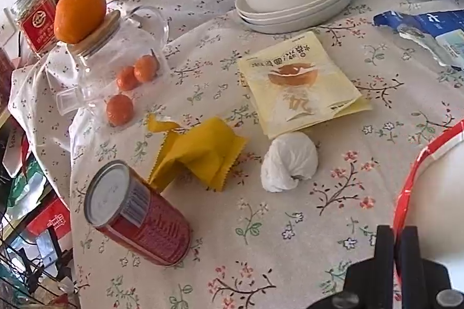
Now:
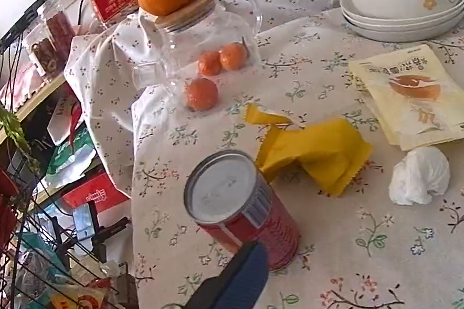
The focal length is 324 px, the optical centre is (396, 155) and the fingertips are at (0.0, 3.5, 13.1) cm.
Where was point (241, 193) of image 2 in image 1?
[120, 197]
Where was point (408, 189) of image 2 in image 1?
[271, 177]
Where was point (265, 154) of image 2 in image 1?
[162, 159]
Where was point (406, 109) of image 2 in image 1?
[279, 99]
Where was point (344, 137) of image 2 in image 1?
[216, 134]
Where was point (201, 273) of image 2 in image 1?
[122, 274]
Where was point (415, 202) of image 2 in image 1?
[281, 189]
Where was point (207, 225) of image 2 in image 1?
[100, 229]
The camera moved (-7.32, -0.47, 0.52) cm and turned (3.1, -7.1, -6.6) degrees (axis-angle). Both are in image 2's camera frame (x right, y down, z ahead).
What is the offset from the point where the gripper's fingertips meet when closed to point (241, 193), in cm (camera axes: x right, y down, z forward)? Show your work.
Same point in image 1: (120, 197)
Lens distortion: too large to triangulate
Depth ≈ 16.1 cm
Right of the camera ≈ -8.4 cm
Down from the camera ≈ 2.1 cm
From the fingertips = (right, down, depth) - fingertips = (-8.4, 2.1, 16.1) - (0.0, 3.5, 13.1) = (-8.4, -1.4, 3.0) cm
Would closing now pinch that exact spot? no
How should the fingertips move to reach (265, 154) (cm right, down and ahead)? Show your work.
Same point in image 1: (162, 159)
Lens distortion: too large to triangulate
Depth ≈ 26.9 cm
Right of the camera ≈ -11.5 cm
Down from the camera ≈ -0.1 cm
From the fingertips = (right, down, depth) - fingertips = (-11.5, -0.1, 26.9) - (0.0, 3.5, 13.1) = (-11.5, -3.6, 13.8) cm
Would closing now pinch that exact spot? no
